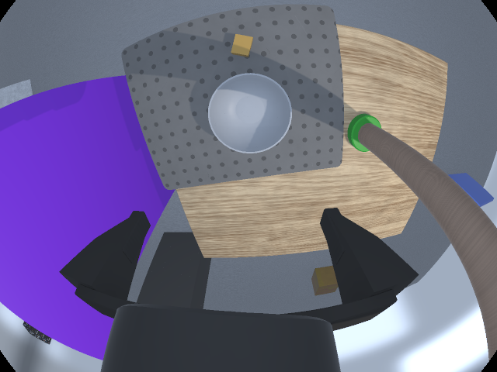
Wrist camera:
distance left right from fingers to the bowl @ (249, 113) (meters)? Reply in plain English. -> I'd say 0.016 m right.
how far do I still have to push forward to be even with the bowl
Answer in meters. Reply in plain English. -> Roughly 0.305 m ahead of the tips.
Sighting down the gripper, is point (266, 103) within 0.03 m of that line? Return a boolean. -> False
How far must the jaws travel forward to reach the level of the block (meters)? Reply in plain English. -> 0.284 m ahead.
